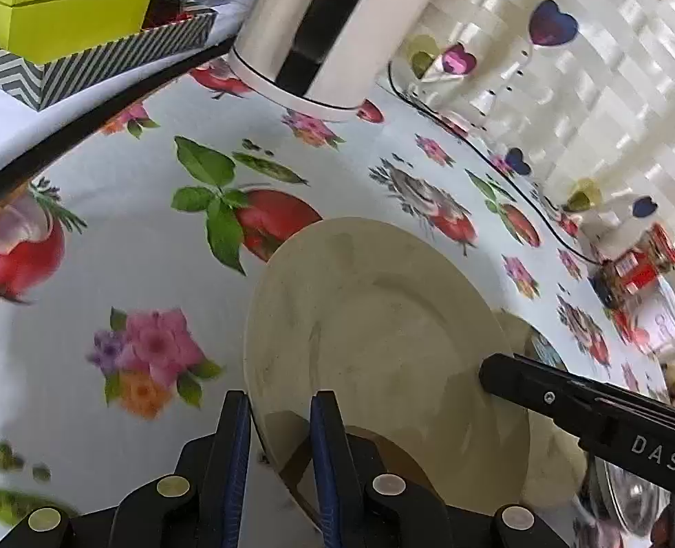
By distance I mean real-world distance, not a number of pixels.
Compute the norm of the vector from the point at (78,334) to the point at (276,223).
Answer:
0.140m.
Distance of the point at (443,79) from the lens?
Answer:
0.540m.
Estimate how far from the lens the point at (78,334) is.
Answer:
0.159m.
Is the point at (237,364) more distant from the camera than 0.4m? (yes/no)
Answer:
No.
